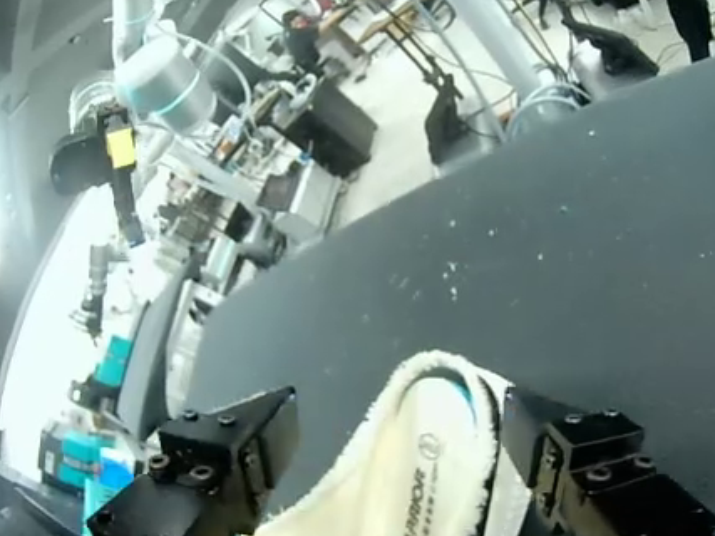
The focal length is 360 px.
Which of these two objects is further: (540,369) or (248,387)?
(248,387)

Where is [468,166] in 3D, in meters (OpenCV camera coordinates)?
(0.091, -0.085, 0.277)

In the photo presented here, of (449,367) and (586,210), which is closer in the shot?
(449,367)

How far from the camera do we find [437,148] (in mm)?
1004

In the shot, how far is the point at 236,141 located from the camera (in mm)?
2211

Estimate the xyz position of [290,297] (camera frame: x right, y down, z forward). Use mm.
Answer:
(-78, 34, 408)

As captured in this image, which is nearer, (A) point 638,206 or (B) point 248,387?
(A) point 638,206

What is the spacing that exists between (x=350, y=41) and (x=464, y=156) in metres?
3.253

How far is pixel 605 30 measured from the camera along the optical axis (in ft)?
1.818

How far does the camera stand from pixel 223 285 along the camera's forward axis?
3062 millimetres

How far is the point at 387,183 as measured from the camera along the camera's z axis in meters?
1.868

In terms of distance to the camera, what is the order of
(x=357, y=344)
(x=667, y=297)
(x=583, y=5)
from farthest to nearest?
(x=583, y=5)
(x=357, y=344)
(x=667, y=297)

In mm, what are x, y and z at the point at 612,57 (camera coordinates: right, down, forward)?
(645, -562, 624)

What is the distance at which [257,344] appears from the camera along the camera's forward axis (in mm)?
423

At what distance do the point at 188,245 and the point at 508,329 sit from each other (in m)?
4.177

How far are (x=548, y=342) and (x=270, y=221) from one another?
2.370m

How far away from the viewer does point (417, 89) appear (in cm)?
221.3

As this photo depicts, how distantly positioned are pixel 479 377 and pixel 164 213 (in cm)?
415.5

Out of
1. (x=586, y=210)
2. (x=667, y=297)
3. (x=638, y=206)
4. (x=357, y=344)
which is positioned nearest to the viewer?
(x=667, y=297)

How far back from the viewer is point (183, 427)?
0.072 m

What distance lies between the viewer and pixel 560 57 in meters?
1.238

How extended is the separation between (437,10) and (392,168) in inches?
70.48

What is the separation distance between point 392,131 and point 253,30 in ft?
11.242
